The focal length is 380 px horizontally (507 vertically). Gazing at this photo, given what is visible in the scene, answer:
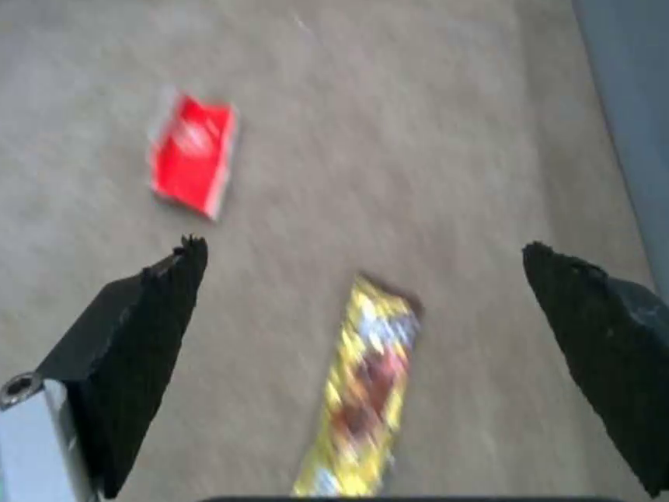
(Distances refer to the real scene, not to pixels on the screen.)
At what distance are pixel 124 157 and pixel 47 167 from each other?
89mm

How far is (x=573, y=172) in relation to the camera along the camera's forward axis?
20.74 inches

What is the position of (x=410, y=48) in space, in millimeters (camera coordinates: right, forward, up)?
(131, 646, 259)

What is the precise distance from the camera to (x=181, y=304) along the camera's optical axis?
0.347 ft

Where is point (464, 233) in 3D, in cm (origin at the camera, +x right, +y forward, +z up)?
(15.9, 46.2, 1.6)

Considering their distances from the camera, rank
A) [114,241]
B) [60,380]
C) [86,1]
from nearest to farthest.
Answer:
[60,380] → [114,241] → [86,1]

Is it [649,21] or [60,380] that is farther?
[649,21]

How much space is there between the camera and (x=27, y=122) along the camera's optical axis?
1.642 ft

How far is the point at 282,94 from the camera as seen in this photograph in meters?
0.56

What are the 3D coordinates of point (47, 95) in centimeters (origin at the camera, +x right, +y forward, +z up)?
(-39.9, 52.7, 16.3)

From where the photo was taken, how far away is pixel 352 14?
0.68 m

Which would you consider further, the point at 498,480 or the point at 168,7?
the point at 168,7

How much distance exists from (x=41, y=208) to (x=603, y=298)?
53.4cm

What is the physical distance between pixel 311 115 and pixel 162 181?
0.22 meters

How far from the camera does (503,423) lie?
0.36 metres

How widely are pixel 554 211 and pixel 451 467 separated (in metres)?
0.30

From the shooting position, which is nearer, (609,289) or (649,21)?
(609,289)

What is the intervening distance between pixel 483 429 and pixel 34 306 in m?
0.45

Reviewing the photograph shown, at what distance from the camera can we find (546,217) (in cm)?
48.4

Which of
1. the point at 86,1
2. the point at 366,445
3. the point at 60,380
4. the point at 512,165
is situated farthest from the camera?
the point at 86,1

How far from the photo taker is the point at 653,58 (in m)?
0.48

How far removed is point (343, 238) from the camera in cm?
44.5

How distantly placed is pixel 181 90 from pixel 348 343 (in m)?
0.38
